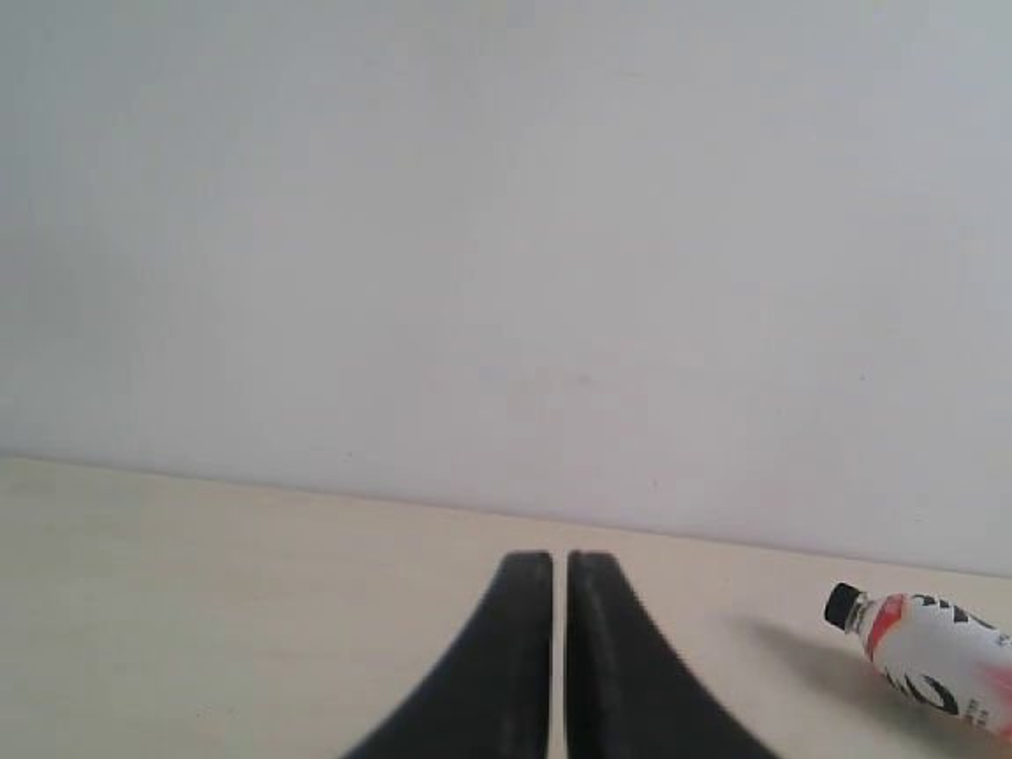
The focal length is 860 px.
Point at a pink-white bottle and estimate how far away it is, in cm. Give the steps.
Pixel: (977, 677)
Endpoints: (967, 720), (1006, 634)
Apparent size = √((1006 - 967)² + (720 - 634)²) = 94 px
Real size ≈ 5.9 cm
Distance = focal length · real size / apparent size = 860 · 5.9 / 94 = 54.0 cm
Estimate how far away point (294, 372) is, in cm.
65.7
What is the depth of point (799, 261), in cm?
67.2
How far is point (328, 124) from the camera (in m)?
0.596
